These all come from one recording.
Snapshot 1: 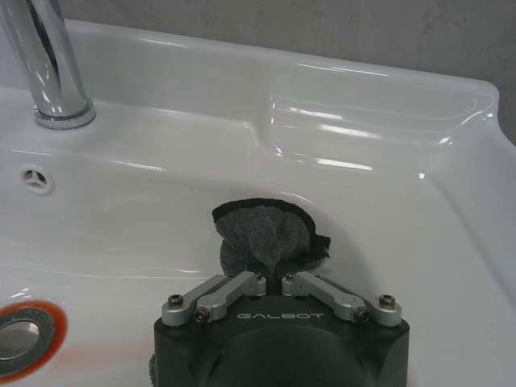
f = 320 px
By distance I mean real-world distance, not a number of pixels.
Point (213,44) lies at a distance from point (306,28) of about 3.3 inches.
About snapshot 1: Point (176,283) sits 11.1 inches from the camera.
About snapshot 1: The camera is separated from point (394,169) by 12.0 inches.
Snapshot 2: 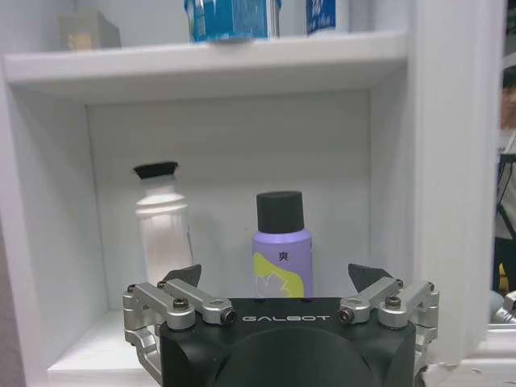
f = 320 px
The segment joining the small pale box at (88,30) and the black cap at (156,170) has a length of 4.8 inches.
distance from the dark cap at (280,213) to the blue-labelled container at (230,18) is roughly 5.2 inches
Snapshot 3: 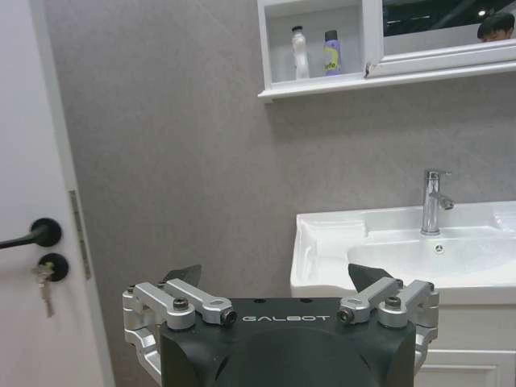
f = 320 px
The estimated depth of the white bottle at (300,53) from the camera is 32.7 inches.
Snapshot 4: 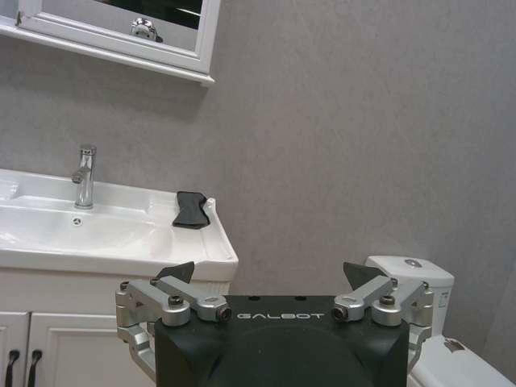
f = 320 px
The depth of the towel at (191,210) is 37.4 inches.
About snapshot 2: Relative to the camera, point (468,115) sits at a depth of 6.9 inches.
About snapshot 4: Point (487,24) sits 44.8 inches from the camera.
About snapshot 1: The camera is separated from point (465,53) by 11.2 inches.
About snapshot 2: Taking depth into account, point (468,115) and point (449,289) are 3.9 inches apart.
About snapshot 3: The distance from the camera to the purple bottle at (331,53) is 32.2 inches.
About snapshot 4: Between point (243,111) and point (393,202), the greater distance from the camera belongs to point (393,202).
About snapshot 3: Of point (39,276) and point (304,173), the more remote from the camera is point (304,173).
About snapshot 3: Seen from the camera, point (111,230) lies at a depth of 42.5 inches.
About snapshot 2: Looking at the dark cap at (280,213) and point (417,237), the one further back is the dark cap at (280,213).
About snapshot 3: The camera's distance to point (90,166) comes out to 41.2 inches.
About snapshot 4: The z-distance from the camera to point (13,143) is 34.0 inches.
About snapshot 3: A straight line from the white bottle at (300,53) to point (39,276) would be 29.9 inches long.
